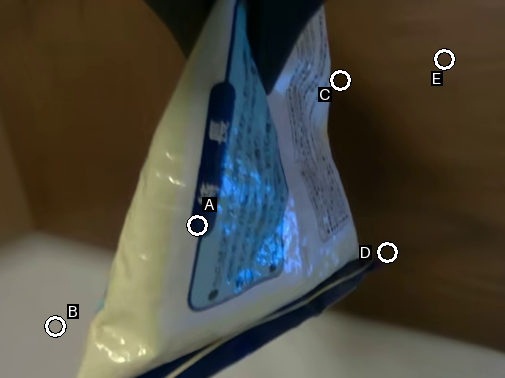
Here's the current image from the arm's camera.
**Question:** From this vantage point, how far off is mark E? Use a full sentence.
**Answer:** Looking through the camera, mark E is about 9.5 in away.

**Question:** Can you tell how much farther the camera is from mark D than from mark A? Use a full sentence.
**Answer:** Taking mark A as the reference, mark D is farther away by 9.4 in.

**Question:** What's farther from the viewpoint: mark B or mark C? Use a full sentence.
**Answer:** Given mark B and mark C, the farther one from the lens is mark B.

